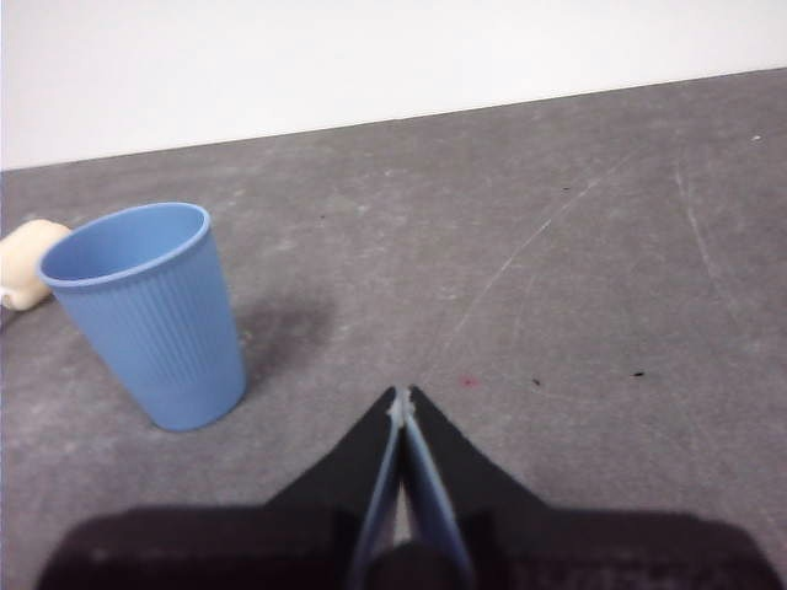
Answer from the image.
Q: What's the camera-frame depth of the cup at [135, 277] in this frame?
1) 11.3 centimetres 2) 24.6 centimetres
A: 2
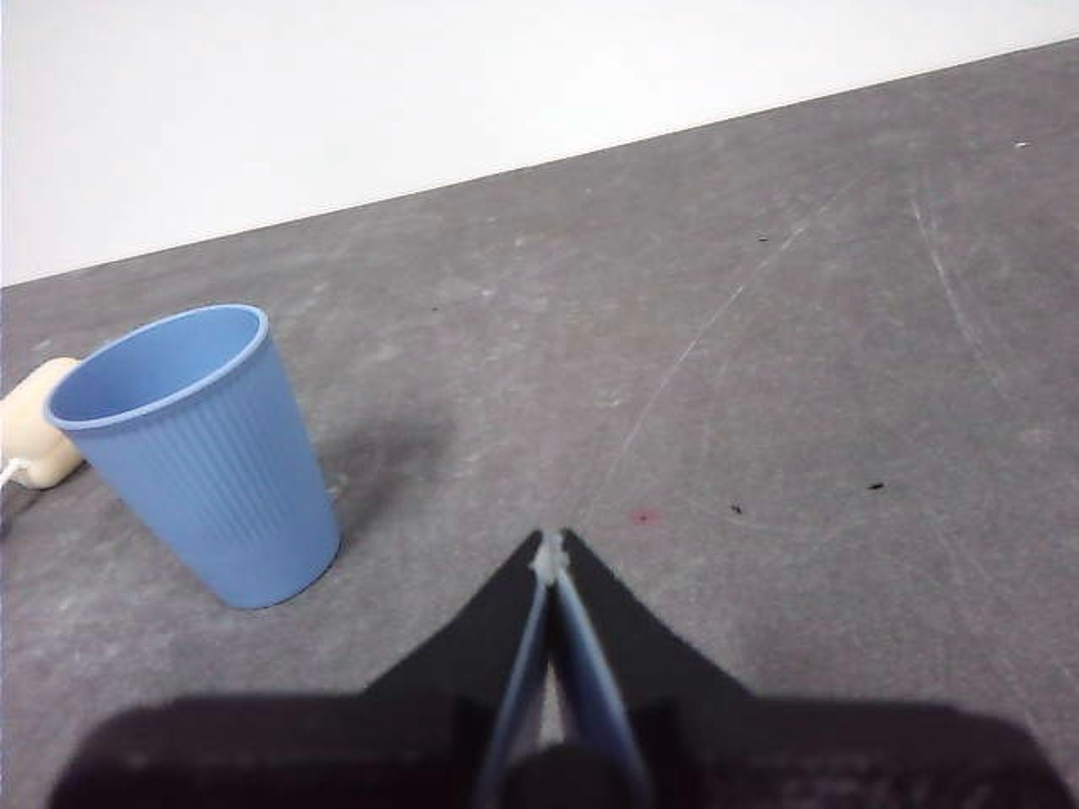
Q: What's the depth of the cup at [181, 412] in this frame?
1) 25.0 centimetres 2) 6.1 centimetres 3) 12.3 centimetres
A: 1
